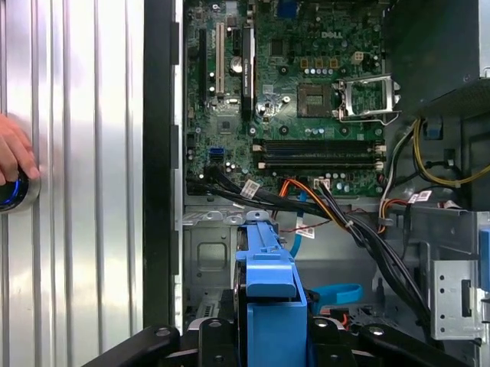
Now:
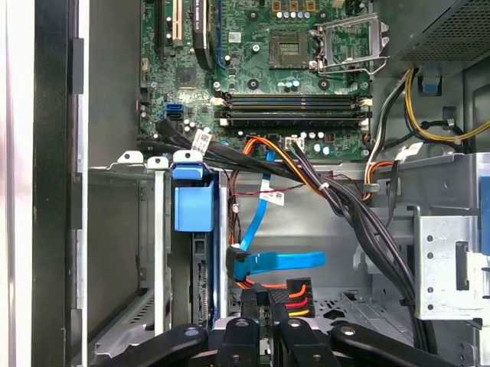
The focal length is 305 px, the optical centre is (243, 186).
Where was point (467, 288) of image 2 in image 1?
[470, 315]
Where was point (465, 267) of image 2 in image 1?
[469, 299]
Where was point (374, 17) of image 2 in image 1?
[388, 77]
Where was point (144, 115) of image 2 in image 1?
[191, 158]
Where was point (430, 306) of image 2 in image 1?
[442, 329]
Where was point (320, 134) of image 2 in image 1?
[342, 175]
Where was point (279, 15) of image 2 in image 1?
[307, 71]
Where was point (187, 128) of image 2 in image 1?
[228, 169]
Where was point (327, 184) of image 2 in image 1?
[351, 222]
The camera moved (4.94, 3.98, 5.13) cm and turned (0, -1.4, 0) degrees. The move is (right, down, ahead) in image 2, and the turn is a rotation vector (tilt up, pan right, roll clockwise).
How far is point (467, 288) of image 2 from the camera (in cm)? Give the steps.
Same point in image 1: (470, 315)
Lens distortion: small
Corrected for the turn = (470, 315) rotated by (0, 1.4, 0) degrees = (482, 317)
Parallax in y = 317 − 288 = 29 px
Pixels from centre = 317 − 186 = 131 px
Depth = (focal length × move down − pixels from centre × move ahead) ÷ parallax = (305 × 3.98 − 131 × 5.13) ÷ 29 = (1213.9 − 672.03) ÷ 29 = 541.87 ÷ 29 = 18.7 cm
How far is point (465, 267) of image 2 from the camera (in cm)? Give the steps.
Same point in image 1: (469, 299)
Lens distortion: small
Corrected for the turn = (469, 299) rotated by (0, 1.4, 0) degrees = (481, 301)
Parallax in y = 301 − 267 = 34 px
Pixels from centre = 301 − 186 = 115 px
Depth = (focal length × move down − pixels from centre × move ahead) ÷ parallax = (305 × 3.98 − 115 × 5.13) ÷ 34 = (1213.9 − 589.95) ÷ 34 = 623.95 ÷ 34 = 18.4 cm
